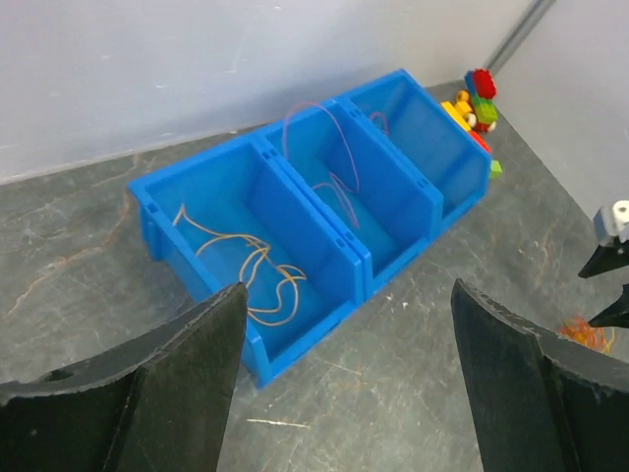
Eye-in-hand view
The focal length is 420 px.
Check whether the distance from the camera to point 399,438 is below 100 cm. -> Yes.
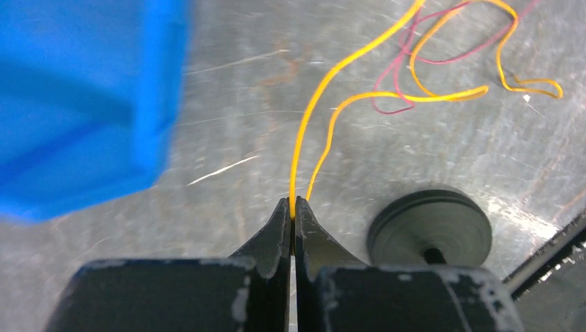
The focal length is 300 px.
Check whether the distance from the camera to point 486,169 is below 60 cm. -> Yes.
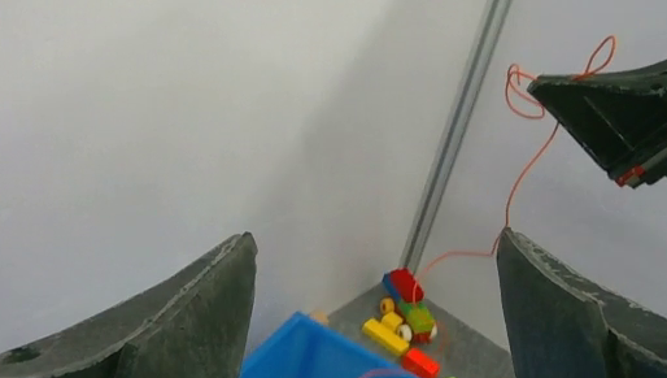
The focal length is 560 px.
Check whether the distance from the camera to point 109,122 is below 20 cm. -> No.
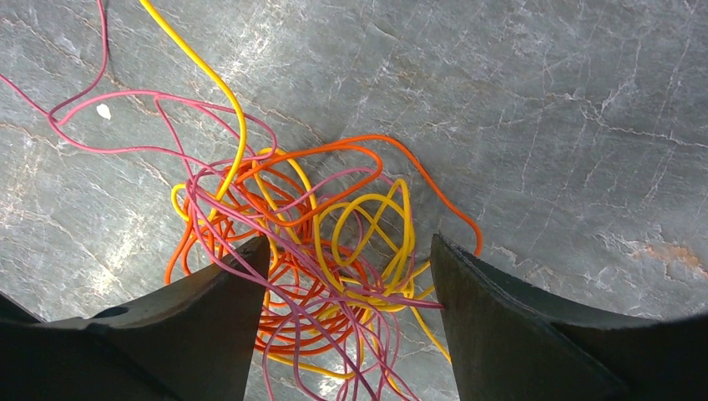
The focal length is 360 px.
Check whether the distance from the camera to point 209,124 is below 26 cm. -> Yes.
